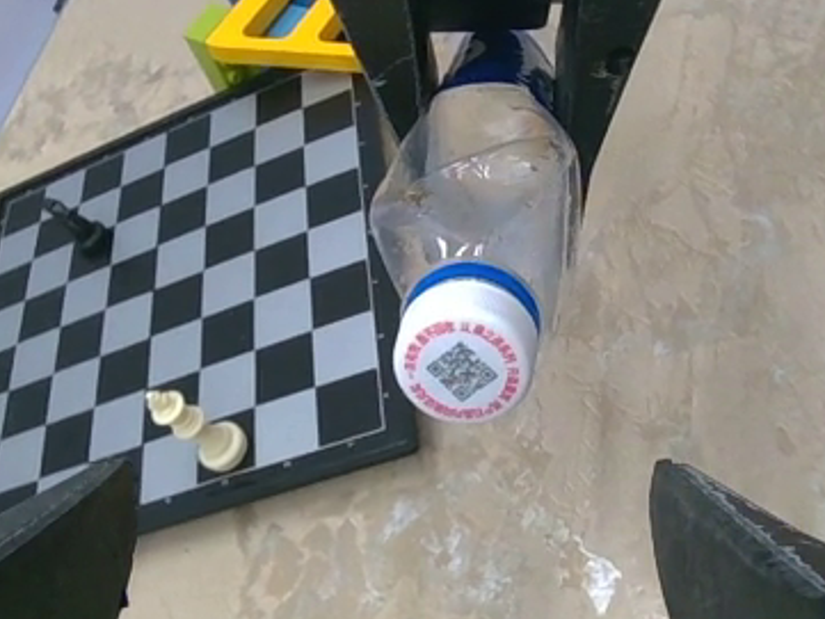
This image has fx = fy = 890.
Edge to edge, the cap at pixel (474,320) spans 2.7 centimeters.
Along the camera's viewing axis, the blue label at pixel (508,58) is 26.9 centimeters out.
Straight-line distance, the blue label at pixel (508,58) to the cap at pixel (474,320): 12.3 centimeters.
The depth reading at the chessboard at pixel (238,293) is 51.3 centimeters.
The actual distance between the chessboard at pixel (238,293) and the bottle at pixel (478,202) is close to 32.8 centimeters.
